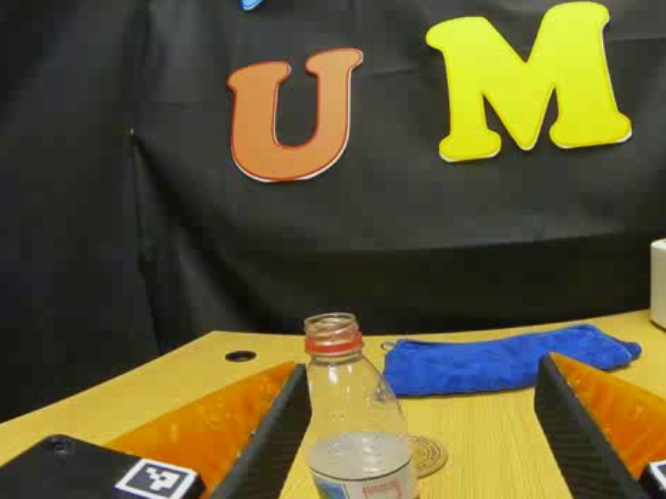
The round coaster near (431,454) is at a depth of 384 millimetres.
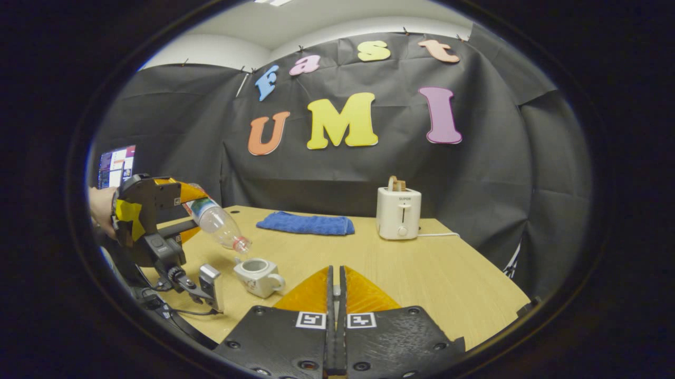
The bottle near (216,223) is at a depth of 212 millimetres.
